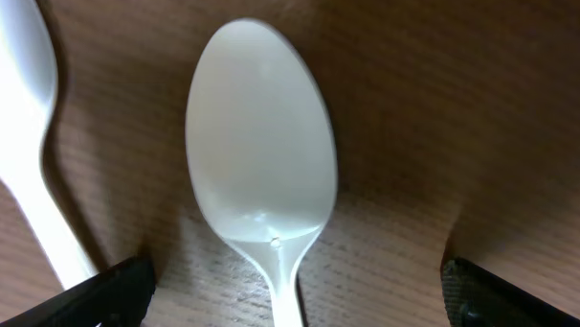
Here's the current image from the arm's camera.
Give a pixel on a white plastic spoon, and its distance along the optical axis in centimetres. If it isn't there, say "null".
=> <263, 154>, 8.0 centimeters
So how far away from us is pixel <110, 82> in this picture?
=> 7.5 centimeters.
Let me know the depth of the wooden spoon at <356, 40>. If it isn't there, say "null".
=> null
